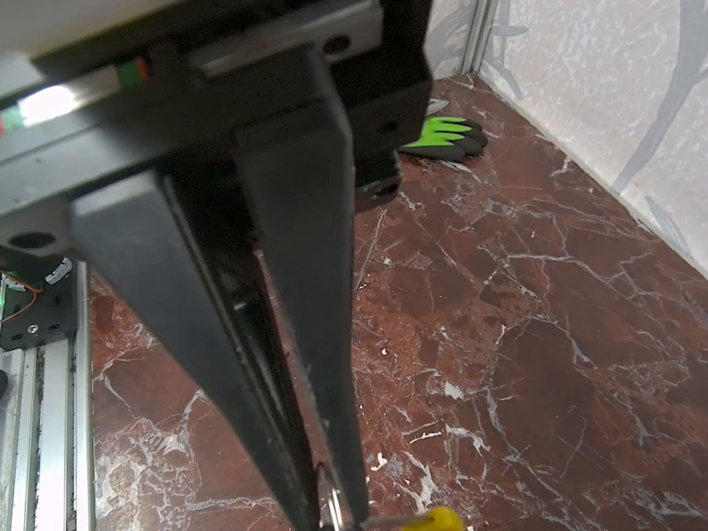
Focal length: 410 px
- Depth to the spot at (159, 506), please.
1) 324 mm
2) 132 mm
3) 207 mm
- 1
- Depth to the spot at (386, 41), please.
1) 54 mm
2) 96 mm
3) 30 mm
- 2
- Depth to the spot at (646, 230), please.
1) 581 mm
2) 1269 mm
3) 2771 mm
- 1
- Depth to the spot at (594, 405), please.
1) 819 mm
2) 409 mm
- 2
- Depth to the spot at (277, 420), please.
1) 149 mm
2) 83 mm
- 2
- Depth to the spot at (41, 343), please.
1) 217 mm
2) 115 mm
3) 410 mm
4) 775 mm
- 3
